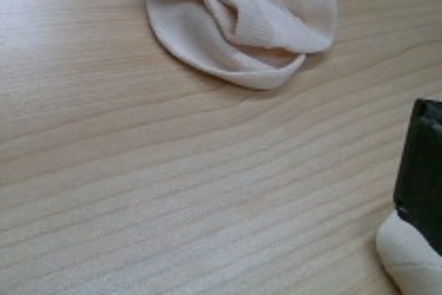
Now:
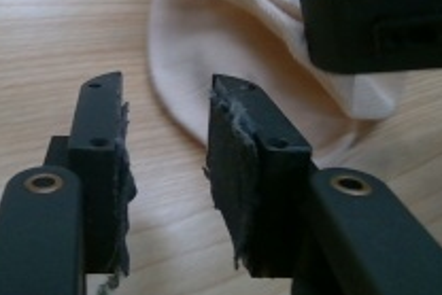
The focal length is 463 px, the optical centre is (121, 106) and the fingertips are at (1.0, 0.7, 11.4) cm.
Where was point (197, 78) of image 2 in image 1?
[187, 29]
